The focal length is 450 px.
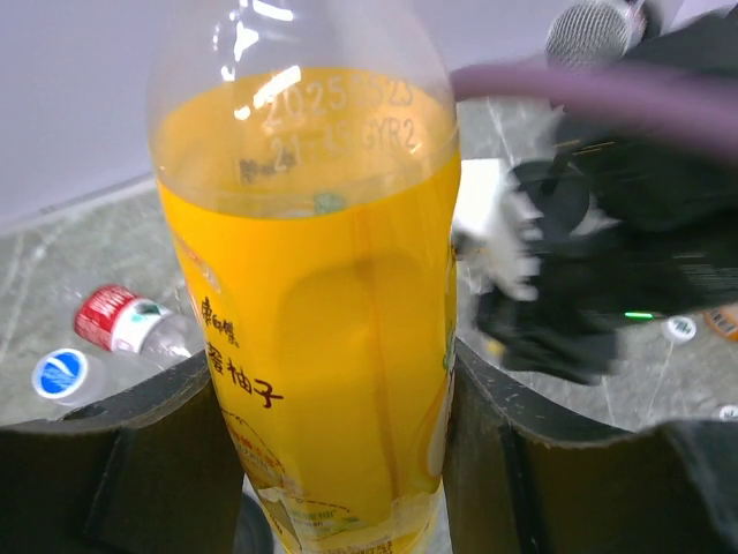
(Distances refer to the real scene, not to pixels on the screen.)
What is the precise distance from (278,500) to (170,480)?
0.029 metres

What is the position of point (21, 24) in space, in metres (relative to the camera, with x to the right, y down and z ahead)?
(-0.315, -0.232, 0.407)

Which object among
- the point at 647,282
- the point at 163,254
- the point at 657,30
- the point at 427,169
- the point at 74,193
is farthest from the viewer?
the point at 74,193

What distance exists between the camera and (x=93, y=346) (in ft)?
1.582

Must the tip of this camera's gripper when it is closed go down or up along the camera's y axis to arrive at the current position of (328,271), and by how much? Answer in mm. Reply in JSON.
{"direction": "up", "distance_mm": 19}

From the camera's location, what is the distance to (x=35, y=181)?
542 mm

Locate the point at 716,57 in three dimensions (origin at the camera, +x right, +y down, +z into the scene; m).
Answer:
(0.108, -0.069, 0.138)

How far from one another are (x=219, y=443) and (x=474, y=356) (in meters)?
0.064

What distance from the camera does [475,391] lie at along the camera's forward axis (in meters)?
0.090

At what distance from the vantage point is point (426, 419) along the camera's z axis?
3.58 inches

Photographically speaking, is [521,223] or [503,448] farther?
[521,223]

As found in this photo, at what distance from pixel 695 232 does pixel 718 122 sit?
5.5 cm

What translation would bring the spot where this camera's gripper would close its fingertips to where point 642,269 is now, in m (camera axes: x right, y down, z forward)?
(0.132, -0.022, 0.056)

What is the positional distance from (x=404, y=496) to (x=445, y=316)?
0.048m

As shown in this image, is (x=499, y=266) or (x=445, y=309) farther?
(x=499, y=266)

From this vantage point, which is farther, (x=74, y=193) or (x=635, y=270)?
(x=74, y=193)

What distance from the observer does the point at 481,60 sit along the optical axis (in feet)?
2.219

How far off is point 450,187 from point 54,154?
60.4 cm

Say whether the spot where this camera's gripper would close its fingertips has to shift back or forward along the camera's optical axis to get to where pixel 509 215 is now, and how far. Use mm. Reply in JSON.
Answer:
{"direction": "forward", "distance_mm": 102}

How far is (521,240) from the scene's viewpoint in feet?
0.840

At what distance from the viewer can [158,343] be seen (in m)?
0.427

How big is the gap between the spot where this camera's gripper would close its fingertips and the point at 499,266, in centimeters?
12.9

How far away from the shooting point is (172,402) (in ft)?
0.270

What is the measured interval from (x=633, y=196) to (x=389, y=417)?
146mm

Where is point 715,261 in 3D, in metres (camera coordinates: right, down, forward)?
(0.142, -0.008, 0.182)

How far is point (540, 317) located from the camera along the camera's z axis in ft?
0.804

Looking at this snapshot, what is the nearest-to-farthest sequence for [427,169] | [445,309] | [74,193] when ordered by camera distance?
1. [427,169]
2. [445,309]
3. [74,193]
